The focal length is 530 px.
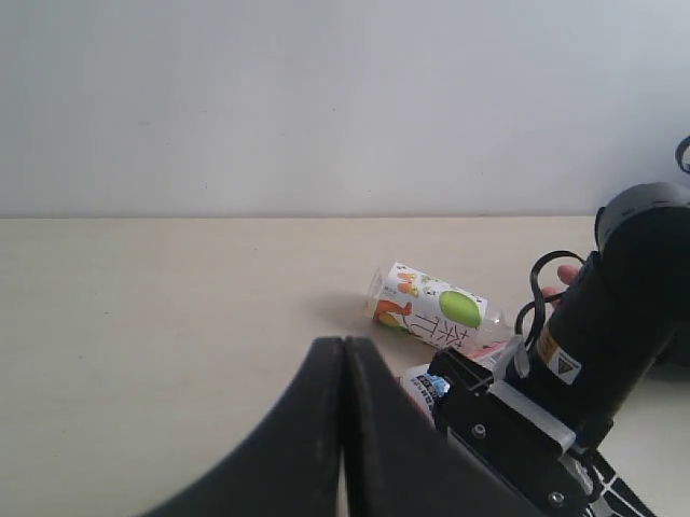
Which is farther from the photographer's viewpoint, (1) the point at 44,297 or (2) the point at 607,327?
(1) the point at 44,297

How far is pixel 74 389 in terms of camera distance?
44.1cm

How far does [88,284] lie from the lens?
1.816ft

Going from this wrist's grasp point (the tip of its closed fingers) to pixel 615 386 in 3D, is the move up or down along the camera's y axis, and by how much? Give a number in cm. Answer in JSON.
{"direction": "down", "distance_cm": 5.2}

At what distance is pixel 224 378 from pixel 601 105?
0.780 meters

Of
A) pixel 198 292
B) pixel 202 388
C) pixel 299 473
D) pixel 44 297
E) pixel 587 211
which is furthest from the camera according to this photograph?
pixel 587 211

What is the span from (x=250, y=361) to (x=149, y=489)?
0.151 meters

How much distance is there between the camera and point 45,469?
380 mm

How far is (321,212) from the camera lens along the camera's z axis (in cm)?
80.9

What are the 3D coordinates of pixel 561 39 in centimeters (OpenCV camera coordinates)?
(32.3, -29.0, 79.4)

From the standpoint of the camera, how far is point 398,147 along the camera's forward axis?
794 millimetres

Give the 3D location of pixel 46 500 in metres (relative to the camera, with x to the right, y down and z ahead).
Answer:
(-0.200, 0.180, 0.362)

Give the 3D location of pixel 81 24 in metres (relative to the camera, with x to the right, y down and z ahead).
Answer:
(-0.262, -0.211, 0.538)

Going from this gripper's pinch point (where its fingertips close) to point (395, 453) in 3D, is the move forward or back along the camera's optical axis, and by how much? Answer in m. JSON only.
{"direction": "back", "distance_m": 0.047}

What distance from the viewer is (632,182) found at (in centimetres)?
109.7

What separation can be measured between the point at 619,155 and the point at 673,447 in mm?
629

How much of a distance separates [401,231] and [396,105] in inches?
7.71

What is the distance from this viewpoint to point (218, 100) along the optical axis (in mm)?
640

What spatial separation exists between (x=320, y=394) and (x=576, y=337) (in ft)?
0.829

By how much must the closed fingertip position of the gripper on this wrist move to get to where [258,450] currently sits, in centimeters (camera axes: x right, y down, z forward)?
(-1.3, -0.3, -4.7)

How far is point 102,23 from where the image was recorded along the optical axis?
544mm

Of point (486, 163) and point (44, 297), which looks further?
point (486, 163)

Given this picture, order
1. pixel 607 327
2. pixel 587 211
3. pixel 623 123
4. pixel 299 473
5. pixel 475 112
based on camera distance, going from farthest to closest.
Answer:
pixel 587 211, pixel 623 123, pixel 475 112, pixel 607 327, pixel 299 473

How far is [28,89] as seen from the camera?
0.554m

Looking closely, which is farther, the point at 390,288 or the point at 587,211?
the point at 587,211

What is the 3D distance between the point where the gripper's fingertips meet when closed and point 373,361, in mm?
19

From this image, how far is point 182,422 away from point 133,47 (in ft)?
1.272
